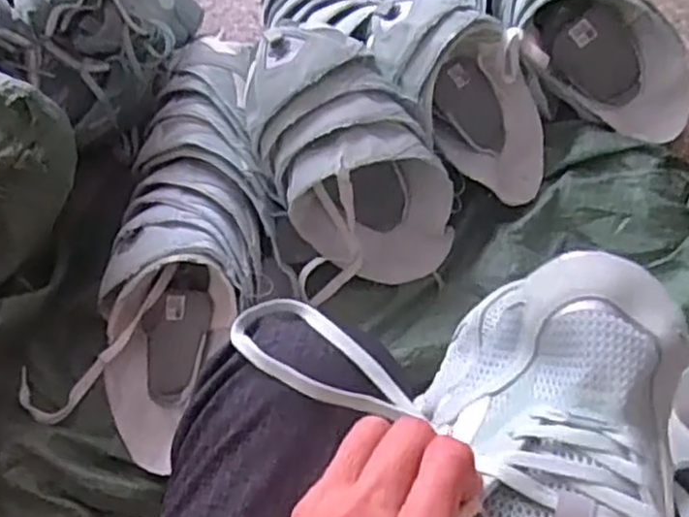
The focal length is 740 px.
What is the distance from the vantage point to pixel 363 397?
1.181 ft

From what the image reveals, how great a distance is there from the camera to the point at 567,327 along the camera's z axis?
0.365m

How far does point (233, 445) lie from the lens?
35.8 cm

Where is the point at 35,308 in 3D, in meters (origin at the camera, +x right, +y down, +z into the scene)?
(-0.342, 0.056, 0.819)

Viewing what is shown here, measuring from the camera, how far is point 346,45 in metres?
0.769

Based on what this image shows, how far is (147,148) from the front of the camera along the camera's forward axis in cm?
84.0

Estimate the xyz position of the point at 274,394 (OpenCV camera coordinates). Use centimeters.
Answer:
(-3.4, 6.6, 36.2)

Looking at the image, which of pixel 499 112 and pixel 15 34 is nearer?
pixel 15 34

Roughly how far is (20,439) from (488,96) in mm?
656

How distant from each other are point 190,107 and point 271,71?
137 mm

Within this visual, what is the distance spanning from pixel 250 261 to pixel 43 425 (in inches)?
10.87

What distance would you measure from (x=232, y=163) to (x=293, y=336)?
0.459 meters

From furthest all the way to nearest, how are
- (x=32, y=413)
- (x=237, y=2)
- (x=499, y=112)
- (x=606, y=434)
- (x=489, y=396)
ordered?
(x=237, y=2), (x=499, y=112), (x=32, y=413), (x=489, y=396), (x=606, y=434)

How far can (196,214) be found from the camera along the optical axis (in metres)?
0.768

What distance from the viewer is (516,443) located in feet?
1.099

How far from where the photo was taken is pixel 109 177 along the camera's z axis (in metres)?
0.940

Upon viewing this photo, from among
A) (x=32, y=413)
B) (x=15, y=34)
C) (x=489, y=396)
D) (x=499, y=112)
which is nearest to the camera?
(x=489, y=396)

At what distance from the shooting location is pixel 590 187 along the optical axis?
2.874 feet

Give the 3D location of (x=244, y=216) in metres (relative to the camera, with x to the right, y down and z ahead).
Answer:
(-0.111, -0.046, 0.818)

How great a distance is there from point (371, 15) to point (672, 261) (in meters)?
0.447

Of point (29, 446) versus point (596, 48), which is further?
point (596, 48)

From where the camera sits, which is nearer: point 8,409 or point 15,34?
point 15,34

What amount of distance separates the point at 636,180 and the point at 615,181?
23mm
